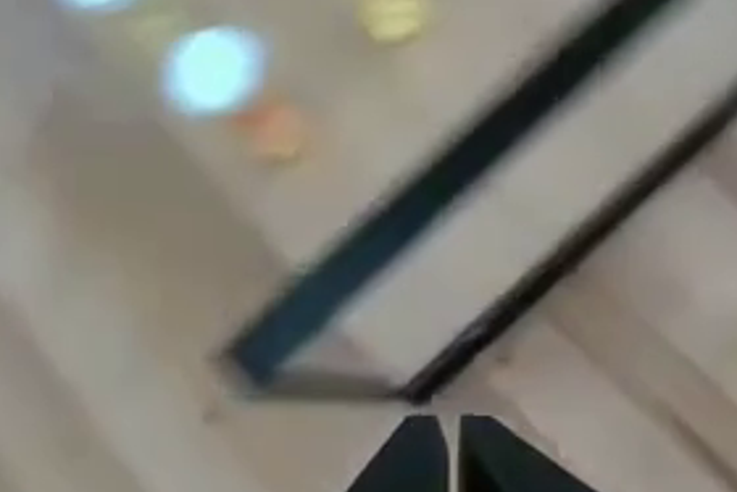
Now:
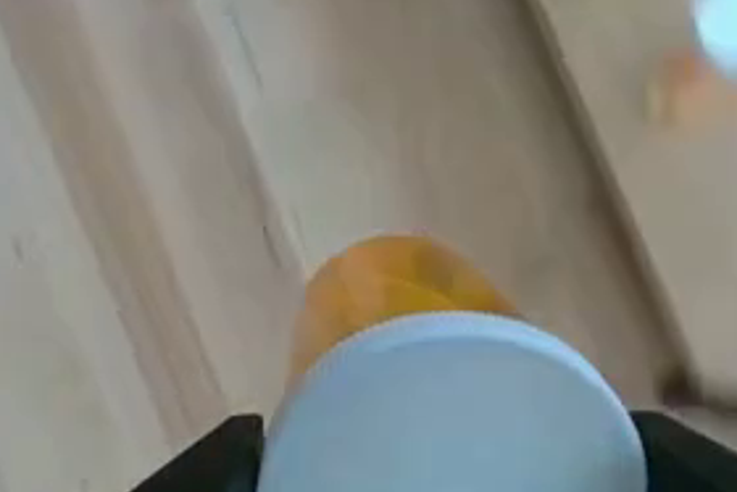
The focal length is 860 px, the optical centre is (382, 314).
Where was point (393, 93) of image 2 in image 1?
[113, 224]
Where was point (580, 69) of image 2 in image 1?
[200, 150]
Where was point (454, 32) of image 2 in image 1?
[144, 156]
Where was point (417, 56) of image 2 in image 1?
[122, 187]
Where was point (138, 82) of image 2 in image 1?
out of view
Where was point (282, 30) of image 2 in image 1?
[18, 209]
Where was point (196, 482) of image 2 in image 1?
on the gripper
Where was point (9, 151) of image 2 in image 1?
out of view
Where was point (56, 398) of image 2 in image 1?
out of view
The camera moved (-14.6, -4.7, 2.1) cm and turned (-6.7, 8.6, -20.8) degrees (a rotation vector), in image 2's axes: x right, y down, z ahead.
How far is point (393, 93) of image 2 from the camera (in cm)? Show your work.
Match in image 1: (113, 224)
Lens distortion: small
Corrected for the turn = (113, 224) rotated by (6.7, -8.6, 20.8) degrees = (31, -9)
Disparity in x = 31 - 393 = -362 px
Pixels from centre = 31 - 382 = -351 px
Depth = (focal length * move right - pixels from centre * move ahead) / disparity = (860 * (-14.6) - (-351) * 2.1) / (-362) = (-12556 - (-737.1)) / (-362) = -11818.9 / (-362) = 32.6 cm
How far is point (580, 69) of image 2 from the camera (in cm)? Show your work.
Match in image 1: (200, 150)
Lens distortion: small
Corrected for the turn = (200, 150) rotated by (6.7, -8.6, 20.8) degrees = (149, -47)
Disparity in x = 149 - 580 = -431 px
Pixels from centre = 149 - 382 = -233 px
Depth = (focal length * move right - pixels from centre * move ahead) / disparity = (860 * (-14.6) - (-233) * 2.1) / (-431) = (-12556 - (-489.3)) / (-431) = -12066.7 / (-431) = 28.0 cm
